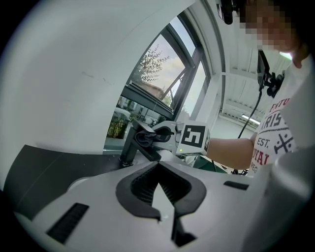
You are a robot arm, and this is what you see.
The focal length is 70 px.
[INFO] the surface at 171,81 depth estimate: 0.877 meters.
[INFO] proximity winner the surface at 118,85 vs the surface at 190,93: The surface at 118,85.
[INFO] the surface at 215,65 distance from viewpoint: 1.162 meters.
[INFO] camera range gap the surface at 181,81 over the surface at 137,122: 0.708 meters.
